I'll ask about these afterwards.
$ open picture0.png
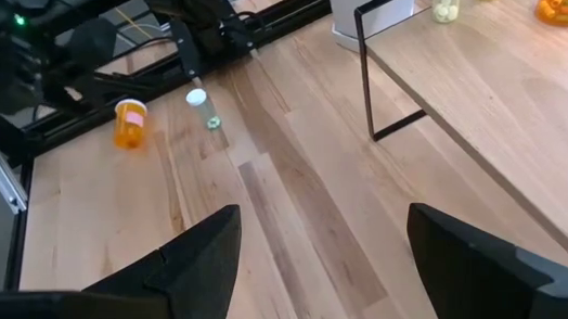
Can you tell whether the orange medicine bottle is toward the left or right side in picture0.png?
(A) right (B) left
B
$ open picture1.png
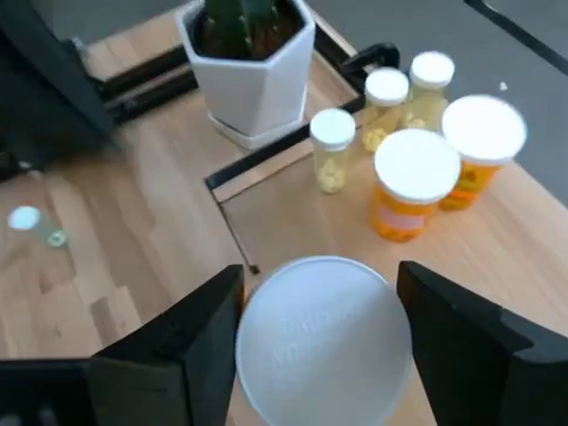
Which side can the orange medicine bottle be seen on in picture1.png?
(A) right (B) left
A
